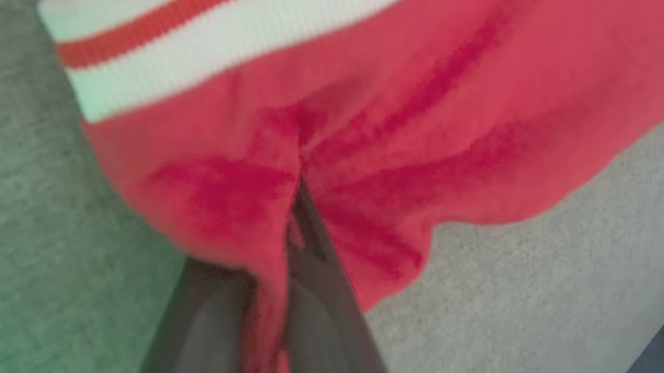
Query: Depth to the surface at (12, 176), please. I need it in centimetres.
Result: 7.0 cm
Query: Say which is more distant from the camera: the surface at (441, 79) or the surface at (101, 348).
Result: the surface at (441, 79)
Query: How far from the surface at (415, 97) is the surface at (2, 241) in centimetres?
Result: 8.0 cm
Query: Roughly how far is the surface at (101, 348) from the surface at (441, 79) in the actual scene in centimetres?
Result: 8.1 cm
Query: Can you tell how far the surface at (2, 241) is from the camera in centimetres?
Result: 7.2 cm
